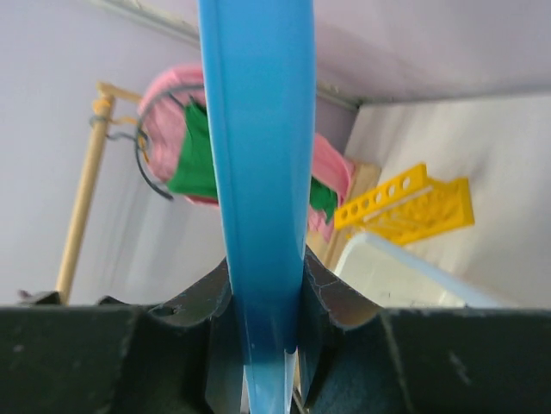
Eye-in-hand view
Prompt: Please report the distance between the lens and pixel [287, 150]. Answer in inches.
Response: 2.7

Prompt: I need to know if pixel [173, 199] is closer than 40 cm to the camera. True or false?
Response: False

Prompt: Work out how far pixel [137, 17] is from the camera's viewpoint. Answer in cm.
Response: 71.5

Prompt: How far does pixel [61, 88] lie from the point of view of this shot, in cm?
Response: 71.3

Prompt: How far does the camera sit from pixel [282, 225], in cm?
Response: 8.0

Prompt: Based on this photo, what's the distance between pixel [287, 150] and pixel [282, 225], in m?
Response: 0.019

